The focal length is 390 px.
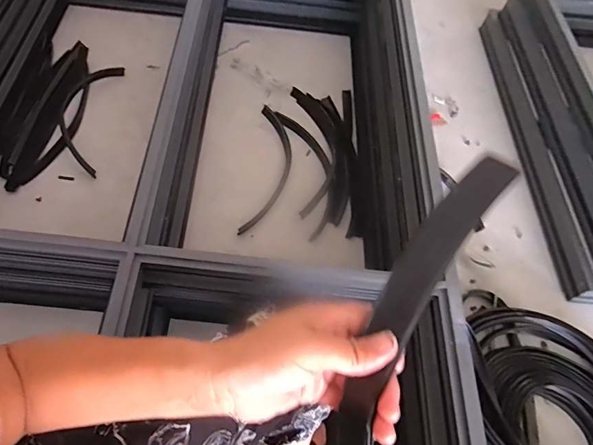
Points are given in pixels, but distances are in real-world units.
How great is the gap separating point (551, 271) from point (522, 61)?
81.5 centimetres

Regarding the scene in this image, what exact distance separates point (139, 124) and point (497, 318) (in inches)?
45.12

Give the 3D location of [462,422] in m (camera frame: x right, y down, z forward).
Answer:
(0.261, 0.323, 0.641)

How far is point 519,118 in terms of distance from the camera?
1526 mm

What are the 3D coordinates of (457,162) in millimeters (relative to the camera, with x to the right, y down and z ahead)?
(521, -191, 1433)

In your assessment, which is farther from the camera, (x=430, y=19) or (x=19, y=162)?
(x=430, y=19)

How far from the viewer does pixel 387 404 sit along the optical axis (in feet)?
0.799

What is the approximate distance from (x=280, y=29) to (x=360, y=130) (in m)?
0.571

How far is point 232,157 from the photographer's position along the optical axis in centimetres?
115.5

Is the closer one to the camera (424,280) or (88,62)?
(424,280)

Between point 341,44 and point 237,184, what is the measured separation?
80.0 centimetres

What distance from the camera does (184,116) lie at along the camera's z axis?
937 mm

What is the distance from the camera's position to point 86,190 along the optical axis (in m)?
1.058

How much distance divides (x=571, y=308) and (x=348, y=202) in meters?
0.670

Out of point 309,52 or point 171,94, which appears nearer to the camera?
point 171,94

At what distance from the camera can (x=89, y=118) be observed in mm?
1188

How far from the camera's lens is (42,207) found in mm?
1013

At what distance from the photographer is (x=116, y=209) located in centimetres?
105.7

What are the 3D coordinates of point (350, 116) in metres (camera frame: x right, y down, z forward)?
(0.166, -0.348, 1.408)

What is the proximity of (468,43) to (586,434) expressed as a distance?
1.429 meters

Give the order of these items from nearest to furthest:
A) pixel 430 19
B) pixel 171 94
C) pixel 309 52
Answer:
pixel 171 94 → pixel 309 52 → pixel 430 19

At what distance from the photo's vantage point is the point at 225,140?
3.816 feet

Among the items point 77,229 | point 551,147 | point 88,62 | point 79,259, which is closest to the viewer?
point 79,259
